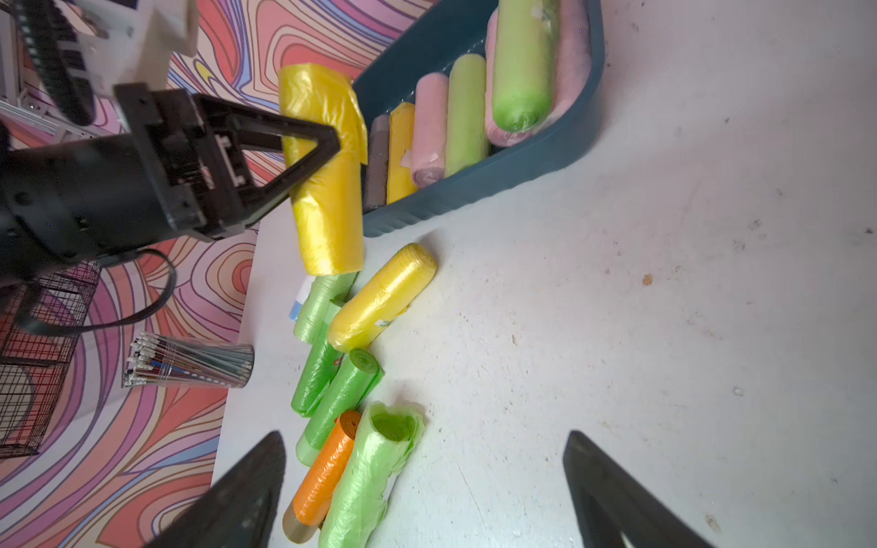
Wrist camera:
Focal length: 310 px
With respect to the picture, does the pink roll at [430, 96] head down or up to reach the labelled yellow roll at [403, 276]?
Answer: down
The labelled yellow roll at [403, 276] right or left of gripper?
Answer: left
